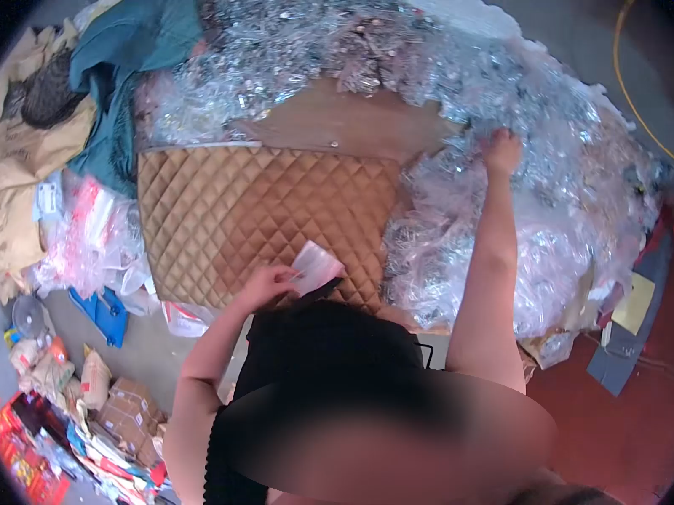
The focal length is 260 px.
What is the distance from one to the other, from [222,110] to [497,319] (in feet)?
2.204

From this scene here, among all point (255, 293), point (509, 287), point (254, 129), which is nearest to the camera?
point (509, 287)

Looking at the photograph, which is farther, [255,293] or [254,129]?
[254,129]

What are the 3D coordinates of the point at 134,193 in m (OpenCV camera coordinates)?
(-0.469, -0.139, 0.452)

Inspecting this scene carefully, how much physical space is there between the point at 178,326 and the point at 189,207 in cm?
64.8

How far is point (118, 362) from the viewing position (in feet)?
4.595

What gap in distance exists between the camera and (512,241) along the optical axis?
357mm

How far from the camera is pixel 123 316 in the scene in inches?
52.28

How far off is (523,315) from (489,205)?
472 mm

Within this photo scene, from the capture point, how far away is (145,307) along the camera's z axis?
0.874 metres

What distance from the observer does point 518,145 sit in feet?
1.474

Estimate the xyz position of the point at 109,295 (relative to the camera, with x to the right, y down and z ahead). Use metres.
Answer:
(-1.510, 0.268, 1.195)

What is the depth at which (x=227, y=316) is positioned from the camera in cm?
43.9

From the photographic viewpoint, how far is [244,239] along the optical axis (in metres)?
0.601

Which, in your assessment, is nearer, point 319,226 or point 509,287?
point 509,287

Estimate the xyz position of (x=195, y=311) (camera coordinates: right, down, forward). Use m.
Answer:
(-0.519, 0.212, 0.827)

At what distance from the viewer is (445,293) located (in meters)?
0.585

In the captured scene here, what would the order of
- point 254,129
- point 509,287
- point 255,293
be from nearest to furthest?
point 509,287, point 255,293, point 254,129

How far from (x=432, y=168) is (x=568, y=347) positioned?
136.7cm

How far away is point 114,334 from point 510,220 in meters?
2.260

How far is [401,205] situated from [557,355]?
1364 mm

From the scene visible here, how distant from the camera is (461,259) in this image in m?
0.535
